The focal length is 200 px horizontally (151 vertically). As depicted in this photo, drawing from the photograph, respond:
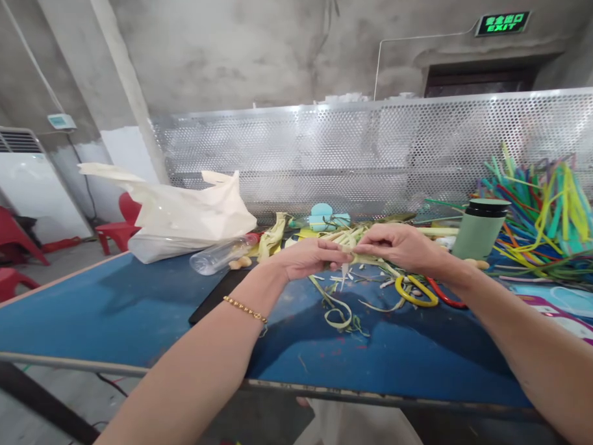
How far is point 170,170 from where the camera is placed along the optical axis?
764 millimetres

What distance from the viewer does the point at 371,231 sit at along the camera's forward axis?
29.6cm

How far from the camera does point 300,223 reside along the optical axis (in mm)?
768

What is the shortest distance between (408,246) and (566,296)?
0.324 metres

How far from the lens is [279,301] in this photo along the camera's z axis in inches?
13.52

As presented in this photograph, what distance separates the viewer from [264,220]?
2.669ft

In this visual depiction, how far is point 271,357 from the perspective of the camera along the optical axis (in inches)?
9.33

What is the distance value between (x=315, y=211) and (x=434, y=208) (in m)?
0.574

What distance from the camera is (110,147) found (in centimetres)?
229.8

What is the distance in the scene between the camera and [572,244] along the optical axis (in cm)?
43.8

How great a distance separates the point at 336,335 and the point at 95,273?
0.575 metres

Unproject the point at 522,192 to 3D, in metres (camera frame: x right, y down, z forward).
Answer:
(0.670, -0.117, 0.575)

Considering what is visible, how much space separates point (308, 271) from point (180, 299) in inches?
9.87

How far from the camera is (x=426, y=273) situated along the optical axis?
233 mm

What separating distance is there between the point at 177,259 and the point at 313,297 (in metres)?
0.406

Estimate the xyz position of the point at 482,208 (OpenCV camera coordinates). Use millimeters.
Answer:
(392, -40, 410)

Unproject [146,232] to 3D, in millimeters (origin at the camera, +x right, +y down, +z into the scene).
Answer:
(-354, 31, 494)
